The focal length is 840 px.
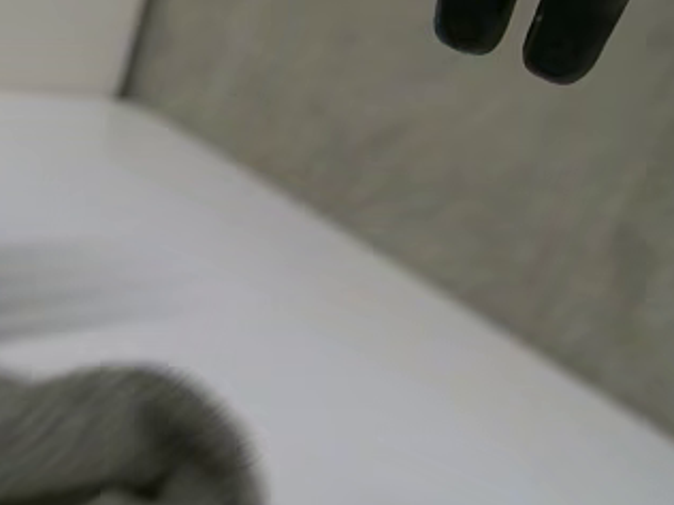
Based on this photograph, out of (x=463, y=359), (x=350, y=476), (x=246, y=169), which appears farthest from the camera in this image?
(x=246, y=169)

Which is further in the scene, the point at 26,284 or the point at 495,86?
the point at 495,86

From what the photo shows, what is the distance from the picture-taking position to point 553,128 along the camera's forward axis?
689 millimetres

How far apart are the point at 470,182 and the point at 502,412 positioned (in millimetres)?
224

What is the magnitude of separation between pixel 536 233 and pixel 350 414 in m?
0.270

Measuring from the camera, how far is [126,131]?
2.822ft

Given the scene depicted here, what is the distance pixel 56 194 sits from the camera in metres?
0.644

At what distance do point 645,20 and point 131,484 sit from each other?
51.6 cm

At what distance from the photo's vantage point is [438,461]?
502mm

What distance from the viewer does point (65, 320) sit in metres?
0.485

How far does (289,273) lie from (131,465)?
37.3cm

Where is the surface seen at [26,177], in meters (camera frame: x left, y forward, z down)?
(0.248, 0.649, -0.060)

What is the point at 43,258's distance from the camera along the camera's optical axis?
542mm

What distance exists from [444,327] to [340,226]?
0.174m

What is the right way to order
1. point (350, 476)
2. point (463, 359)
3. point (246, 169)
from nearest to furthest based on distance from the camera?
point (350, 476)
point (463, 359)
point (246, 169)

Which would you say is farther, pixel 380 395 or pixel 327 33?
pixel 327 33

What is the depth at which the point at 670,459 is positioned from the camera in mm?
620

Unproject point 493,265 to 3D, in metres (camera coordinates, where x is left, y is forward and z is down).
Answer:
(-0.129, 0.727, 0.011)

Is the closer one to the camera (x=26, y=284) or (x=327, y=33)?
(x=26, y=284)

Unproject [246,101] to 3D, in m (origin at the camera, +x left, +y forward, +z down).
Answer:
(0.096, 0.880, -0.159)

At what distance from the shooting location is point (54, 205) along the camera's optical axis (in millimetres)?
622

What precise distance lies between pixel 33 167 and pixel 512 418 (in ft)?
1.392

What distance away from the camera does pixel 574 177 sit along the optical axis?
2.235ft
